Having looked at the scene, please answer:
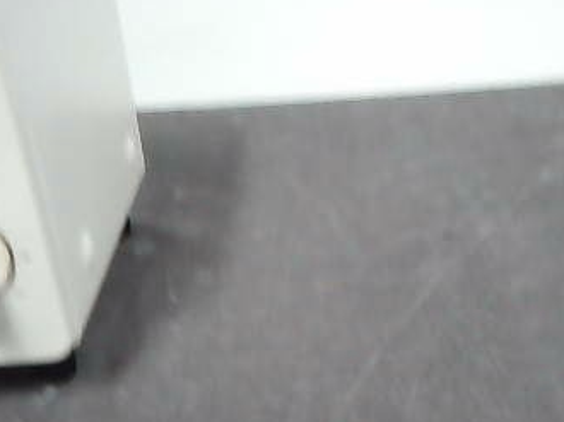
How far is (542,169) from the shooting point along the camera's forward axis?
1.821 feet

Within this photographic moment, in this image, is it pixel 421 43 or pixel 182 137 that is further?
pixel 421 43

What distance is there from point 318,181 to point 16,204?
292 mm

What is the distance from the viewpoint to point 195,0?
682mm

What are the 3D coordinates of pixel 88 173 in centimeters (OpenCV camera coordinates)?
(-9.1, -1.7, 36.9)

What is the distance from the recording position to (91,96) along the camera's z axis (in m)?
0.389

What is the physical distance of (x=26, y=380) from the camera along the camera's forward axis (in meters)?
0.362

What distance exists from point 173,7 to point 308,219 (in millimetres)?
276

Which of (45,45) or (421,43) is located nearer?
(45,45)

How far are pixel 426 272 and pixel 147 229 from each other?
0.603ft

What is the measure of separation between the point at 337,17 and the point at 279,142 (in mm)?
135

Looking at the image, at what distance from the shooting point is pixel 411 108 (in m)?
0.695

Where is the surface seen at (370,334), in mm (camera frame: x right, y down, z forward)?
(44, 62, 381)

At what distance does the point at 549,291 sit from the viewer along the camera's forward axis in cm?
40.9

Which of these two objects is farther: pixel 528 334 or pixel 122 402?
pixel 528 334

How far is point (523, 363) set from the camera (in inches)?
13.93

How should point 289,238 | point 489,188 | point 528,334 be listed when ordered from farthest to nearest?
point 489,188 > point 289,238 > point 528,334

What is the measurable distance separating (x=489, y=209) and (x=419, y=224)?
0.171 feet

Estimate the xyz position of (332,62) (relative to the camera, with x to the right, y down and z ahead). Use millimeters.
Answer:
(46, -133, 706)

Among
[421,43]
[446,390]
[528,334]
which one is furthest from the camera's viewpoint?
[421,43]

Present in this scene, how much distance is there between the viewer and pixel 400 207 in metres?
0.513

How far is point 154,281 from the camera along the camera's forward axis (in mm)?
441

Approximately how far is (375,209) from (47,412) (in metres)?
0.257
